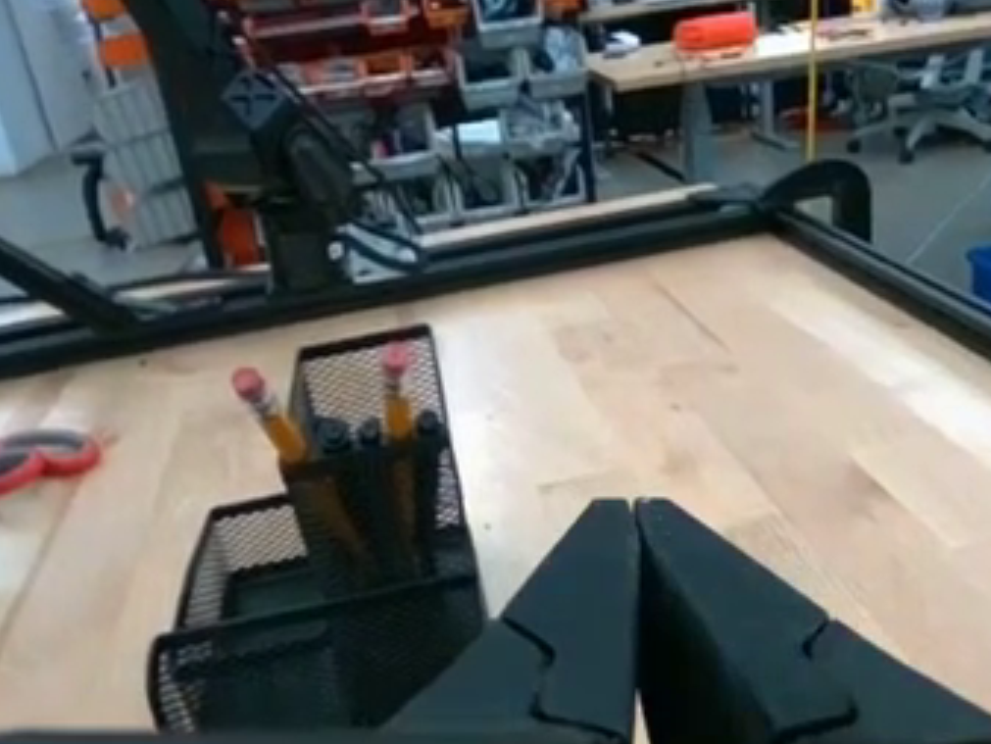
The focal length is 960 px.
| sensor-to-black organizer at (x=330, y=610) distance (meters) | 0.30 |
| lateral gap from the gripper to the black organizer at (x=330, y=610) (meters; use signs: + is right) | -0.07 |
